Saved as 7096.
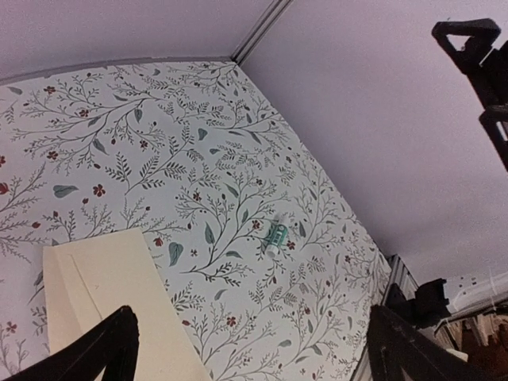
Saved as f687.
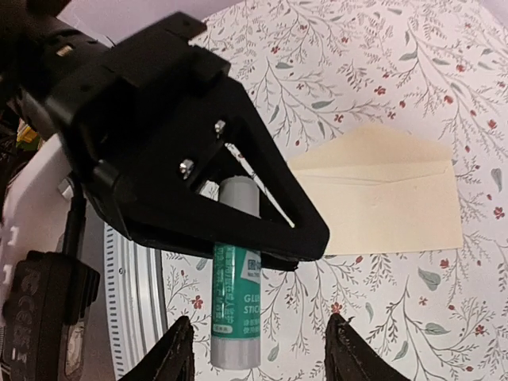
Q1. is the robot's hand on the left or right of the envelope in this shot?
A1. left

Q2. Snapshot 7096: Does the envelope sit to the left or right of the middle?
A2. left

